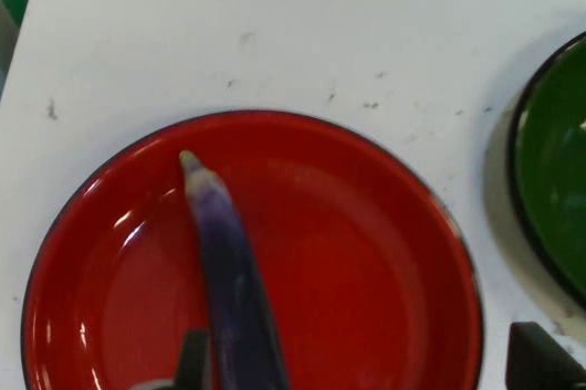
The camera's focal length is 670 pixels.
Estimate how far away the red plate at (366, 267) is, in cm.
36.0
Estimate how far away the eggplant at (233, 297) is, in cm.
36.4
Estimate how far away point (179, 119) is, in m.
0.443
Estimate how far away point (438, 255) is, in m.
0.361
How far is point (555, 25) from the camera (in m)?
0.439
